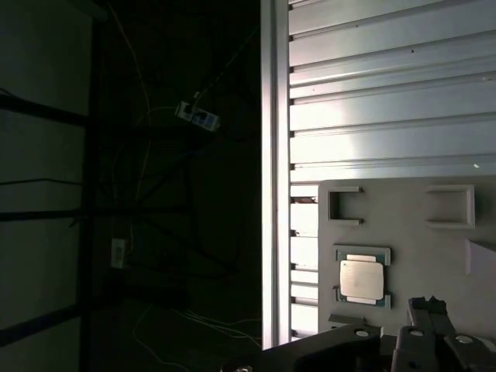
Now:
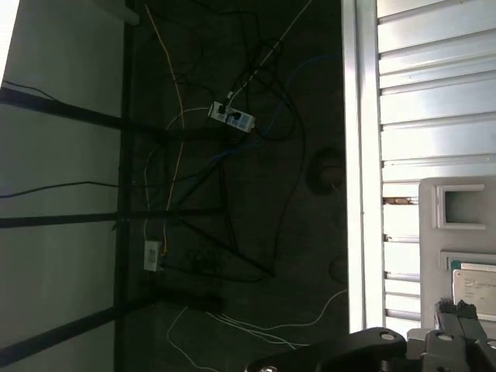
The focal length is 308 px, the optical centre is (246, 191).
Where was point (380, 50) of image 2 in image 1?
[291, 64]
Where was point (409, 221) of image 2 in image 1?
[312, 218]
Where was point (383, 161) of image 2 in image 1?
[292, 164]
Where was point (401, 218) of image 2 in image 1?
[306, 215]
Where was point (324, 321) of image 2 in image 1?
hidden
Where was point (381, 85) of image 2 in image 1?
[291, 96]
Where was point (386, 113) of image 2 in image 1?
[295, 121]
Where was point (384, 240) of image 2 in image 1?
[291, 235]
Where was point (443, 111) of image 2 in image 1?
[340, 121]
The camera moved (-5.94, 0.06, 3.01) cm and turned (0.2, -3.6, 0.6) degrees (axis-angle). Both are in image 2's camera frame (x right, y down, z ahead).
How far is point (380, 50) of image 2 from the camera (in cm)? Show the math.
Same point in image 1: (291, 64)
Lens distortion: small
With the camera's turn undone = (291, 64) rotated by (-0.2, 3.6, -0.6) degrees = (310, 63)
Parallax in x = 310 - 380 = -70 px
Pixels from centre = 310 - 246 = 64 px
Depth = (focal length · move right - pixels from centre · move ahead) / parallax = (308 · (-5.94) - 64 · 3.01) / (-70) = (-1829.52 - 192.64) / (-70) = -2022.16 / (-70) = 28.9 cm
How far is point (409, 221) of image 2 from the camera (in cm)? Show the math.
Same point in image 1: (312, 218)
Lens distortion: small
With the camera's turn undone = (312, 218) rotated by (-0.2, 3.6, -0.6) degrees = (333, 219)
Parallax in x = 333 - 409 = -76 px
Pixels from centre = 333 - 246 = 87 px
Depth = (focal length · move right - pixels from centre · move ahead) / parallax = (308 · (-5.94) - 87 · 3.01) / (-76) = (-1829.52 - 261.87) / (-76) = -2091.39 / (-76) = 27.5 cm
